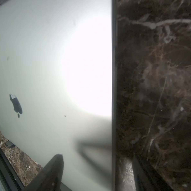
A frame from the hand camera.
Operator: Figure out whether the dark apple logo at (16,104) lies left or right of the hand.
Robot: Left.
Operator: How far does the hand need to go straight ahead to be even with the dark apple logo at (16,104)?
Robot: 0.076 meters.
